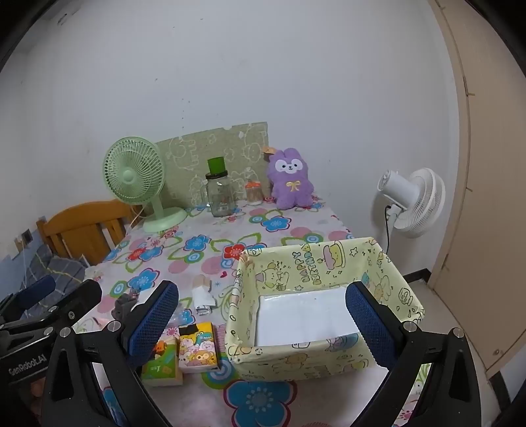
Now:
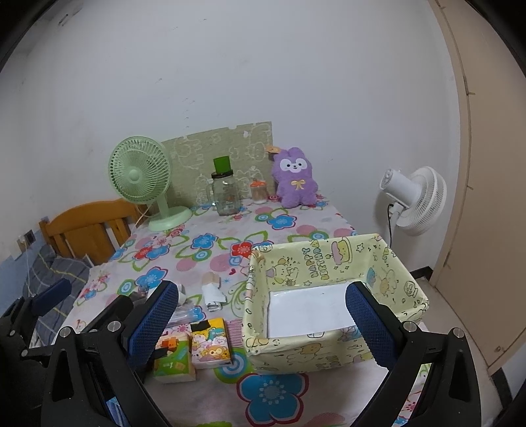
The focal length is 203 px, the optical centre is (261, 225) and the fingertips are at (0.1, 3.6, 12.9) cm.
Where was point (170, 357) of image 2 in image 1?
[158, 361]
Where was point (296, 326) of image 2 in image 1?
[285, 333]
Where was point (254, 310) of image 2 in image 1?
[240, 317]
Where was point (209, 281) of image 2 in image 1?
[200, 284]
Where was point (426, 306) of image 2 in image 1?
[422, 315]
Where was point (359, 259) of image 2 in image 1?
[353, 264]
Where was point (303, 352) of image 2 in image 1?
[288, 362]
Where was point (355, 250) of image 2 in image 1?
[348, 254]
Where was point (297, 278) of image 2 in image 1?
[288, 282]
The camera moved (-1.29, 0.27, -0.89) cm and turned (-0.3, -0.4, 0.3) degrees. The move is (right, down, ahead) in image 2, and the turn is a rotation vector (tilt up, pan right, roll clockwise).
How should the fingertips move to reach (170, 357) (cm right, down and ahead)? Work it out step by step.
Match in image 1: (158, 361)
Lens distortion: too large to triangulate
Estimated depth ≈ 20.5 cm
Right of the camera ≈ -11.9 cm
Down from the camera ≈ 17.5 cm
Offset = (right, down, depth) - fingertips = (-11.9, 17.5, 20.5) - (0.1, 3.6, 12.9) = (-12.0, 13.9, 7.6) cm
Would closing now pinch that exact spot? no
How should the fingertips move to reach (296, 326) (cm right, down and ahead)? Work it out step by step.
Match in image 1: (285, 333)
Lens distortion: too large to triangulate
Estimated depth ≈ 25.7 cm
Right of the camera ≈ 4.9 cm
Down from the camera ≈ 14.2 cm
Offset = (right, down, depth) - fingertips = (4.9, 14.2, 25.7) - (0.1, 3.6, 12.9) = (4.8, 10.6, 12.8) cm
Would closing now pinch that exact spot? no
